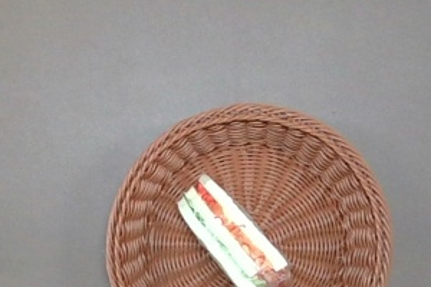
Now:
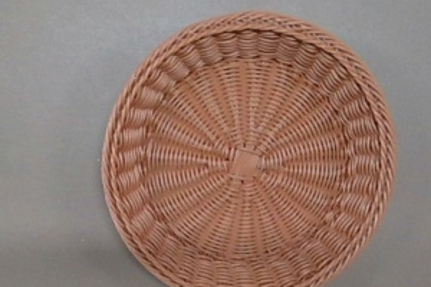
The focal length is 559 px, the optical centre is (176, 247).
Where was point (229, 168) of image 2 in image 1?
hidden
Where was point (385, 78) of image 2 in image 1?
[373, 154]
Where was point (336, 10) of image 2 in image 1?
[319, 96]
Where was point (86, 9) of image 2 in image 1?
[85, 112]
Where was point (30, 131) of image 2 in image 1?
[37, 228]
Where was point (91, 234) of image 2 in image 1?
out of view
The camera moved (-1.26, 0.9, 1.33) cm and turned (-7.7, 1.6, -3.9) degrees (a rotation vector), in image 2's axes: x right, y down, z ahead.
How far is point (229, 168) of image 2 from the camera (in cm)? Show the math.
Match in image 1: hidden, so can't triangulate
Depth ≈ 60.3 cm
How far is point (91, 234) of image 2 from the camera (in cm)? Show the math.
Match in image 1: out of view, so can't triangulate
Depth ≈ 63.0 cm
